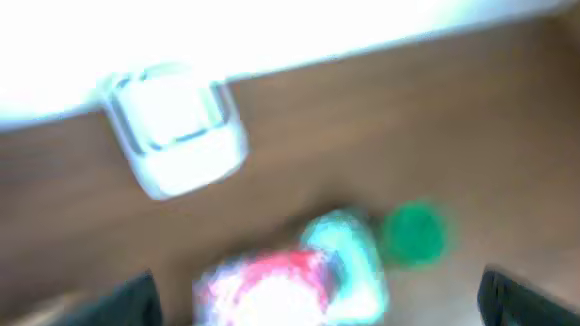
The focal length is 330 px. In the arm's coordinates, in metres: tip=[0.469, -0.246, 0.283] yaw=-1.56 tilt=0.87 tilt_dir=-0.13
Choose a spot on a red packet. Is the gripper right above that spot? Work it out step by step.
Red packet: pixel (270, 291)
Spot straight below the gripper: (279, 302)
Gap right in the image ≈ -0.008 m
Gap up in the image ≈ 0.009 m
Image right, in the arm's axes = (cos(yaw), sin(yaw)) = (cos(-1.56), sin(-1.56)) = (0.011, -1.000)
Image up, in the arm's axes = (-sin(yaw), cos(yaw)) = (1.000, 0.011)
Move = gap right × image right + gap up × image up = -0.008 × (0.011, -1.000) + 0.009 × (1.000, 0.011) = (0.009, 0.008) m
Target = tip + move = (0.469, -0.246) + (0.009, 0.008) = (0.478, -0.238) m
Length of the move = √(0.009² + 0.008²) = 0.012 m
Lined up (within 0.02 m)? 0.012 < 0.02, so yes
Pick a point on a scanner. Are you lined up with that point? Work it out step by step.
Scanner: pixel (180, 137)
Spot straight below the gripper: (279, 302)
Gap right in the image ≈ -0.112 m
Gap up in the image ≈ 0.161 m
Image right, in the arm's axes = (cos(yaw), sin(yaw)) = (cos(-1.56), sin(-1.56)) = (0.011, -1.000)
Image up, in the arm's axes = (-sin(yaw), cos(yaw)) = (1.000, 0.011)
Move = gap right × image right + gap up × image up = -0.112 × (0.011, -1.000) + 0.161 × (1.000, 0.011) = (0.160, 0.114) m
Target = tip + move = (0.469, -0.246) + (0.160, 0.114) = (0.629, -0.132) m
Length of the move = √(0.160² + 0.114²) = 0.196 m
Lined up (within 0.02 m)? 0.196 ≥ 0.02, so no
